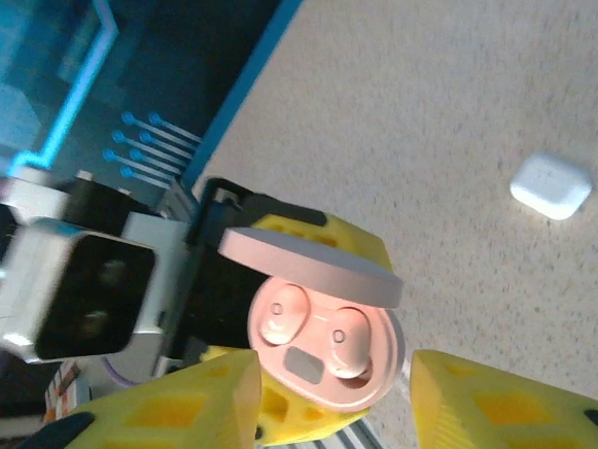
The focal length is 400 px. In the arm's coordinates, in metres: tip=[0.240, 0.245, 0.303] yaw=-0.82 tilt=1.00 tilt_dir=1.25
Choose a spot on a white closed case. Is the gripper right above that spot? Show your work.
White closed case: pixel (551, 185)
Going straight down, the gripper lands at: (407, 371)
Offset right in the image: about 0.024 m
Offset up in the image: about 0.144 m
Image right, in the arm's axes = (cos(yaw), sin(yaw)) = (cos(-0.82), sin(-0.82)) = (0.682, -0.731)
Image up, in the arm's axes = (-sin(yaw), cos(yaw)) = (0.731, 0.682)
Move = offset right * image right + offset up * image up = 0.024 * (0.682, -0.731) + 0.144 * (0.731, 0.682) = (0.122, 0.081) m
Target = tip + move = (0.240, 0.245) + (0.122, 0.081) = (0.362, 0.326) m
Distance to move = sqrt(0.122^2 + 0.081^2) = 0.146 m
Lined up (within 0.02 m)? 0.146 >= 0.02, so no
